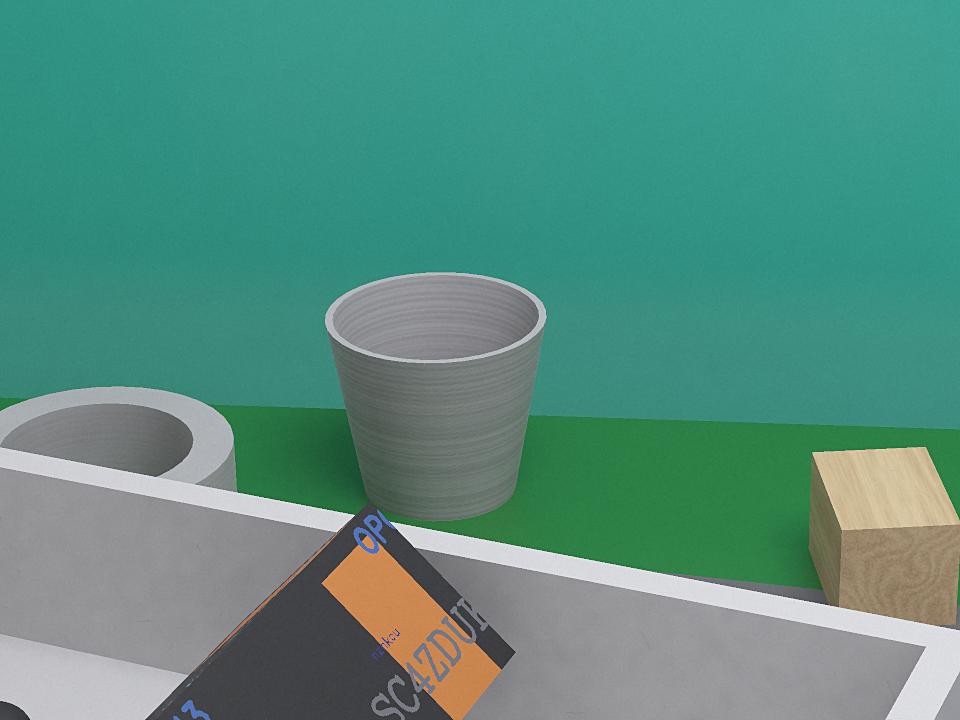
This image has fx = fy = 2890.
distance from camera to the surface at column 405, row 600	939 millimeters.
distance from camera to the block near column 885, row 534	1067 millimeters.
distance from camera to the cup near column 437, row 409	1136 millimeters.
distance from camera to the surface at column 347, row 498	1188 millimeters.
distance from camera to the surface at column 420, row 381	1129 millimeters.
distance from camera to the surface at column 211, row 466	1111 millimeters.
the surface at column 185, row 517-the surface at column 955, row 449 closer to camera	The surface at column 185, row 517.
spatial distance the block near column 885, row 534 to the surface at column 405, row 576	212 millimeters.
